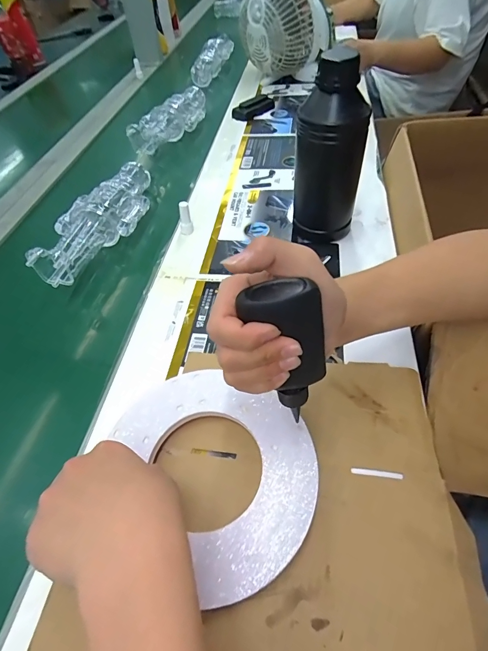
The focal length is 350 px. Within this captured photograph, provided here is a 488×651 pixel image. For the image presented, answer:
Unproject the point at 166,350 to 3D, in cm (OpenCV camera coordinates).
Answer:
(-9.1, 2.9, 41.5)

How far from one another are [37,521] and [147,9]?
4.491ft

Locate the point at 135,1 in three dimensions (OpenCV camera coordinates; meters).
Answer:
(-0.323, -0.965, 1.050)

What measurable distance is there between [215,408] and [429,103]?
1.273 meters

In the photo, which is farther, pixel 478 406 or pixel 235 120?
pixel 235 120

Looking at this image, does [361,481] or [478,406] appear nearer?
[361,481]

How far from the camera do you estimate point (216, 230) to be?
22.04 inches

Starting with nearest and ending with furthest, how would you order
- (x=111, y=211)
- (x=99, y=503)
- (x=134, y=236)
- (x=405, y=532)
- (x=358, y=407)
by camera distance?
(x=99, y=503), (x=405, y=532), (x=358, y=407), (x=111, y=211), (x=134, y=236)

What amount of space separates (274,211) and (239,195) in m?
0.076

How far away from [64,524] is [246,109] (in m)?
0.841

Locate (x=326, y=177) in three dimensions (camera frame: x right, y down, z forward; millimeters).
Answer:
(105, -187, 448)

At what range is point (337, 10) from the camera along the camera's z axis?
1.163 meters

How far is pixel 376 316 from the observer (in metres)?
0.286

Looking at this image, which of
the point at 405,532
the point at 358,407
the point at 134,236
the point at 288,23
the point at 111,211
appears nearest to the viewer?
the point at 405,532

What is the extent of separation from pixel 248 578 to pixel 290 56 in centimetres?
102.2

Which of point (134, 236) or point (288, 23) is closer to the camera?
point (134, 236)

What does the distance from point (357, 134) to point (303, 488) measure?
0.377 meters

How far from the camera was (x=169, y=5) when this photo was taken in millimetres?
1160

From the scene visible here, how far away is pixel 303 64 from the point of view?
0.879m

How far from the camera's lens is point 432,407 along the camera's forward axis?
37.9 centimetres

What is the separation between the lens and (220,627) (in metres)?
0.260

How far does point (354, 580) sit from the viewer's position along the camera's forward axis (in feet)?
0.899

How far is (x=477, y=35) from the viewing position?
1.013 metres
